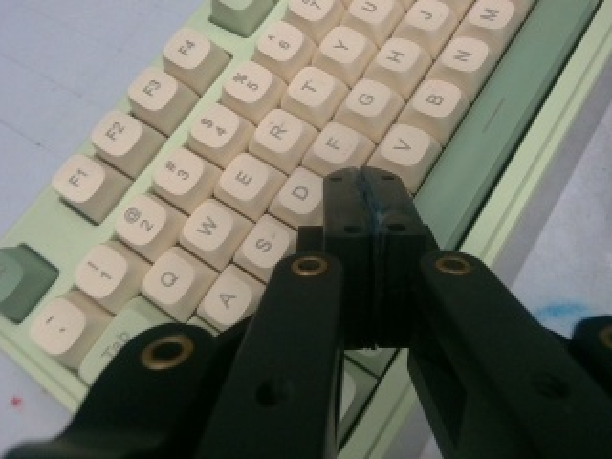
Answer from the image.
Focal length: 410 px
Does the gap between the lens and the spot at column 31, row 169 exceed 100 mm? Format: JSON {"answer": true}
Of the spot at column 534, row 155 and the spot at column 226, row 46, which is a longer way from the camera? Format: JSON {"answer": "spot at column 226, row 46"}
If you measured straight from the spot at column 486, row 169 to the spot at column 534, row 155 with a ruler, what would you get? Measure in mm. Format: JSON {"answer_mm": 19}
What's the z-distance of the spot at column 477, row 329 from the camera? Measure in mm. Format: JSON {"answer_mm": 59}
